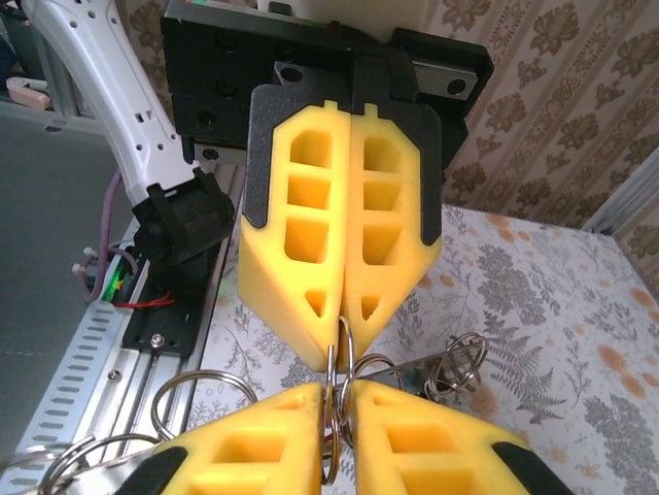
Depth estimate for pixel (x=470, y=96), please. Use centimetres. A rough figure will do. Approx. 14 cm
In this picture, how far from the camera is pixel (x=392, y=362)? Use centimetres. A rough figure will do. Approx. 47 cm
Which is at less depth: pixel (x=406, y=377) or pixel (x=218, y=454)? Pixel (x=218, y=454)
